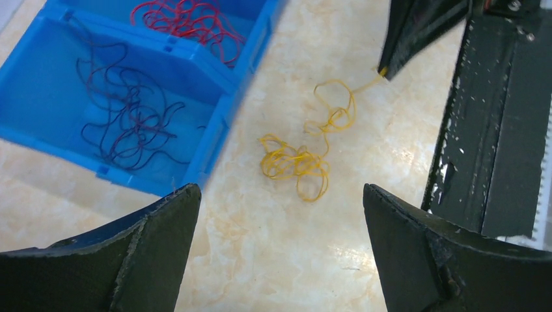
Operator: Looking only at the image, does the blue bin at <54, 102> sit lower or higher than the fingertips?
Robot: Higher
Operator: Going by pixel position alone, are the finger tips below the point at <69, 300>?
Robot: No
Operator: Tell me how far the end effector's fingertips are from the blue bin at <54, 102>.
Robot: Roughly 14.6 inches
